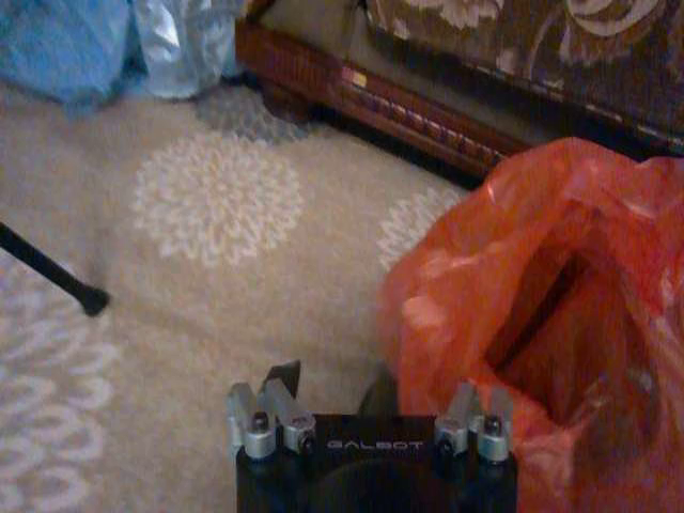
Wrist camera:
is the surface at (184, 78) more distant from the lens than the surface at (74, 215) Yep.
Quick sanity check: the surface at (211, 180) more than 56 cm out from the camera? Yep.
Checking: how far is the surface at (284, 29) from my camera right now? 78.7 cm.
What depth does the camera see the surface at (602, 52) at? 56.2 cm.
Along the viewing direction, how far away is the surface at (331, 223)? 72.7 cm.
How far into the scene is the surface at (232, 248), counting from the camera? 63.0 cm.
